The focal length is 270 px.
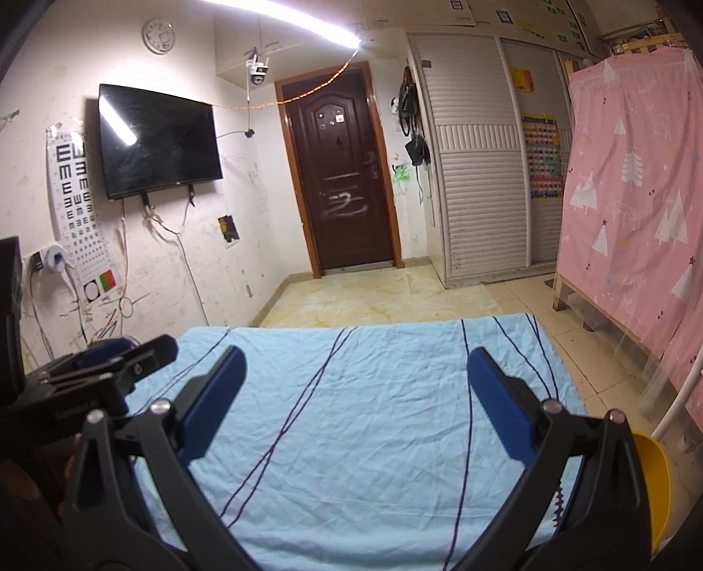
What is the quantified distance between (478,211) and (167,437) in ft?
6.665

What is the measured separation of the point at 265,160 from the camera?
229.9 centimetres

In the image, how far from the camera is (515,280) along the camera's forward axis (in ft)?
6.213

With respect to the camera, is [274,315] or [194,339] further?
[274,315]

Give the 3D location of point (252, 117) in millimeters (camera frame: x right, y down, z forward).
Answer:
(-986, -1529, 2133)

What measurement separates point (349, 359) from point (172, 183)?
1343 mm

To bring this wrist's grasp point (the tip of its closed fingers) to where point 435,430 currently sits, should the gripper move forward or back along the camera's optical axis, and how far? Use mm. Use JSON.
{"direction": "forward", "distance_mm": 69}

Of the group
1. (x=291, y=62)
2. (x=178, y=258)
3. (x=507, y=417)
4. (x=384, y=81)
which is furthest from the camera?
(x=384, y=81)

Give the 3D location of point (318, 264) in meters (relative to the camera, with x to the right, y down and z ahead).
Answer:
(-0.367, -0.128, 2.672)

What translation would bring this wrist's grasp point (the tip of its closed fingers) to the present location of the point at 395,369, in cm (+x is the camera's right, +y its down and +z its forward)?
(4.2, 6.3, 15.2)

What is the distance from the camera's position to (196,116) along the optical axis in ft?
4.011

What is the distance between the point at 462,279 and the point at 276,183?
186.7 cm

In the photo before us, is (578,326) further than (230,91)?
No

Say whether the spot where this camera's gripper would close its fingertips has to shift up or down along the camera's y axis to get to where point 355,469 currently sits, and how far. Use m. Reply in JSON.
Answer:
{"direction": "down", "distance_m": 0.114}

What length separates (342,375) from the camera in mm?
287

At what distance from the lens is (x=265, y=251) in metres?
2.316

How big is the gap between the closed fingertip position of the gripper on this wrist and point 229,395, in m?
0.064

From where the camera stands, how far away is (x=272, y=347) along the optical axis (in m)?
0.361

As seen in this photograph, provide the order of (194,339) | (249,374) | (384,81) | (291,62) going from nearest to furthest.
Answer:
(249,374) → (194,339) → (291,62) → (384,81)

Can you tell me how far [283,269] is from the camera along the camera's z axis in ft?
8.729

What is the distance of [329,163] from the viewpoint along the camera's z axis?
236.6cm

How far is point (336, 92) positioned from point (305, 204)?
114.3cm

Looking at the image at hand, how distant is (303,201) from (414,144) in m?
1.198

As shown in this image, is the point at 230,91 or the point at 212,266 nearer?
the point at 212,266

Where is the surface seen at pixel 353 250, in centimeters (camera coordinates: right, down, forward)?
(-2.3, -26.9, 265.0)

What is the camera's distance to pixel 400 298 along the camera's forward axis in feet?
6.641

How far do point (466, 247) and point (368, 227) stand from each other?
1002mm
